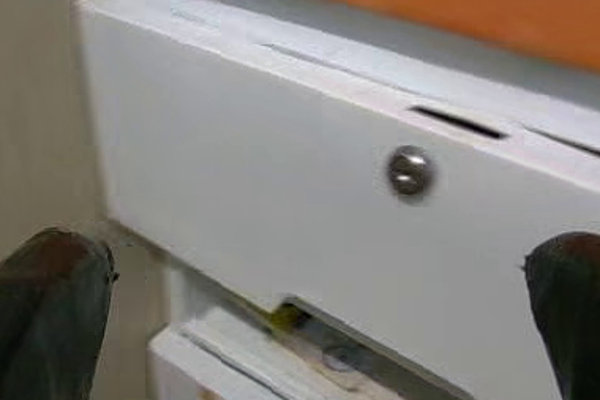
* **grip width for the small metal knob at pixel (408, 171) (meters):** 0.02
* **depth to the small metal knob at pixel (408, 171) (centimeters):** 24
